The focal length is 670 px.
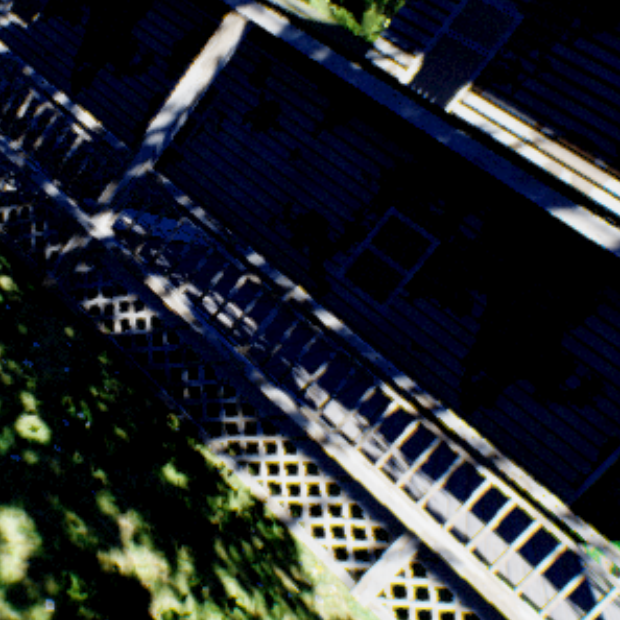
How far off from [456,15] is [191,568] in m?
10.2

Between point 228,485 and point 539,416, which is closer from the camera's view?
point 228,485

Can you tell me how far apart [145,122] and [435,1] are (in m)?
5.95

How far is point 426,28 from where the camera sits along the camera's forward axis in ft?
39.5

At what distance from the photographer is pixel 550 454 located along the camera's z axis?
11896 millimetres

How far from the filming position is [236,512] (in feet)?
22.8

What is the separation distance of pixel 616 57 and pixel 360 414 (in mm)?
7121

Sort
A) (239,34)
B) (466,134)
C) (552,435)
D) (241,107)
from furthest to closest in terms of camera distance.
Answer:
1. (241,107)
2. (552,435)
3. (239,34)
4. (466,134)

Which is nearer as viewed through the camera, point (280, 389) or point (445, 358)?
point (280, 389)

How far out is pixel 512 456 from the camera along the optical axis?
39.4ft

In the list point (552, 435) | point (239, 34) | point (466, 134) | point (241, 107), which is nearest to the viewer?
point (466, 134)

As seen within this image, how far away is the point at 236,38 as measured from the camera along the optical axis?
7.67 meters

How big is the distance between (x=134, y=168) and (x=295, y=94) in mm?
5556

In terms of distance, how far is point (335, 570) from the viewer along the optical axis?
24.9 feet

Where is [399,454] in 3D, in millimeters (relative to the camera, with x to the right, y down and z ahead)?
(1035, 1775, 9253)

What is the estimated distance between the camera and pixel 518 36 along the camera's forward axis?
1175 centimetres

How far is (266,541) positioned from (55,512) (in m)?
2.63

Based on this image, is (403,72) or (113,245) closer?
(113,245)

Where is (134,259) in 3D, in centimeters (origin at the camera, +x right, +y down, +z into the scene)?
(-216, -62, 792)

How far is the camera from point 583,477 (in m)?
11.8

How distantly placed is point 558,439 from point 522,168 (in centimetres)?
619

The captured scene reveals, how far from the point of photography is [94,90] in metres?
13.5

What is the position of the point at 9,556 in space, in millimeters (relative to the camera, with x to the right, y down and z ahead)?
(-2003, 1629, 4338)
